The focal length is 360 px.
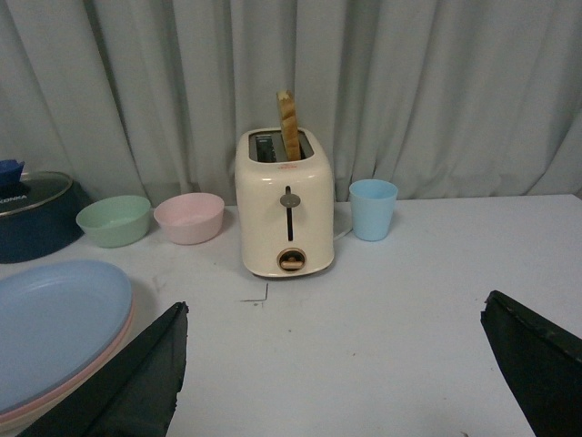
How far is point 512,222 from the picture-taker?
645 mm

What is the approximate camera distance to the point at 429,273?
20.68 inches

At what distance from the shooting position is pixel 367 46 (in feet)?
1.828

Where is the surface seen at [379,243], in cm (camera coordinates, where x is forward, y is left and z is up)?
(59.7, -14.5, -3.4)

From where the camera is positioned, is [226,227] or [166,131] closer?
[166,131]

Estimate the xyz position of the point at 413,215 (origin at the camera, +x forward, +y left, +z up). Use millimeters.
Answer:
(678, -228, 14)

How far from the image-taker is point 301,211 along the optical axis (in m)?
0.456

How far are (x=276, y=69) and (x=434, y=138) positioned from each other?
0.976ft

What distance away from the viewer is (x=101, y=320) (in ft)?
1.466

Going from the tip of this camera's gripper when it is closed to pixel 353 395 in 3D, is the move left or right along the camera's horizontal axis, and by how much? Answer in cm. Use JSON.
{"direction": "right", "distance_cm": 5.4}

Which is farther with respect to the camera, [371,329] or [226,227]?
[226,227]

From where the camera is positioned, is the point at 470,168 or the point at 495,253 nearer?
the point at 495,253

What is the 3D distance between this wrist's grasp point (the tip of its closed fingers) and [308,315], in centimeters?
36.6

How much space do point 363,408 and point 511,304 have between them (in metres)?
0.302

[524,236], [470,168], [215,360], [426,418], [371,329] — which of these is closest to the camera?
[426,418]

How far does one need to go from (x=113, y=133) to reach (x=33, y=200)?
164 millimetres

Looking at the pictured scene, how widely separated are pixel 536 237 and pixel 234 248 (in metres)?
0.505

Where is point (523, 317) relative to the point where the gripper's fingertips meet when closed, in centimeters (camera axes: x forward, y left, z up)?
(-1.6, -4.7, 0.0)

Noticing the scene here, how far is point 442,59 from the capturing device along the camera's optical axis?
0.561 m

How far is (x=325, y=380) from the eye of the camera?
37.3cm

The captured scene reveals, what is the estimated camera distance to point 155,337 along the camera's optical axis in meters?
0.082

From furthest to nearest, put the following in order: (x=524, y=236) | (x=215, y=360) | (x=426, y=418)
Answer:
(x=524, y=236) → (x=215, y=360) → (x=426, y=418)

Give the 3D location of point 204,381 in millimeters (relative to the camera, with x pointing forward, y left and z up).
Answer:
(377, 91, -165)

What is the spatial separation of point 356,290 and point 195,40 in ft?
1.403

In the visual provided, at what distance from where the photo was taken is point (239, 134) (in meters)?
0.610

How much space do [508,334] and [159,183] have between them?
26.41 inches

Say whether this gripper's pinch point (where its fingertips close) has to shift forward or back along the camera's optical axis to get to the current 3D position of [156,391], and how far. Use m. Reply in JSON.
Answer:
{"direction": "back", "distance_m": 0.020}
